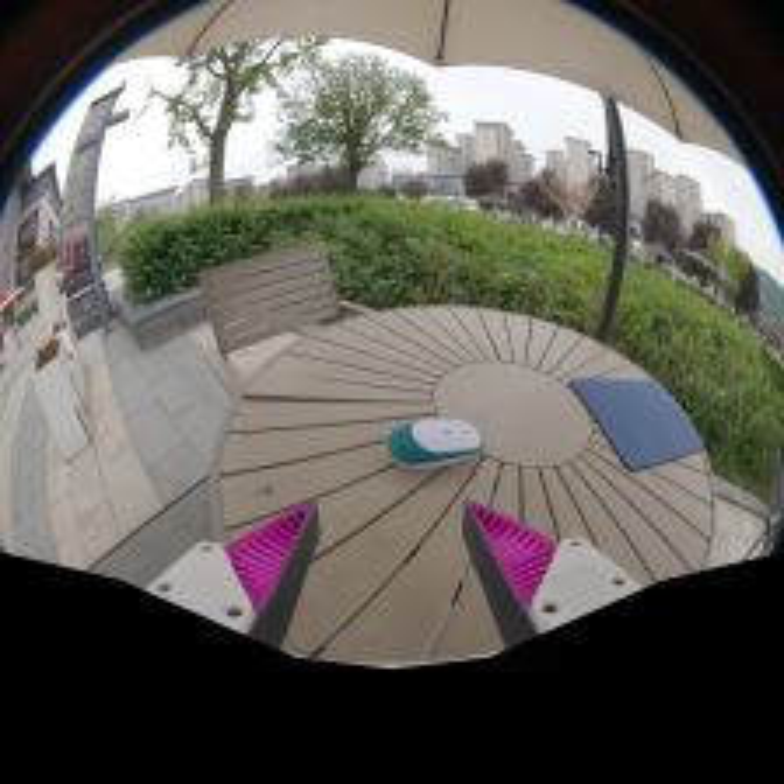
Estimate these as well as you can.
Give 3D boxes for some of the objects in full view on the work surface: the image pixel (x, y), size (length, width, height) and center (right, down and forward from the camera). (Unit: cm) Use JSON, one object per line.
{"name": "teal and white mouse", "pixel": [421, 442], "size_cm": [9.7, 4.7, 2.9], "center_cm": [4.8, 5.7, 31.4]}

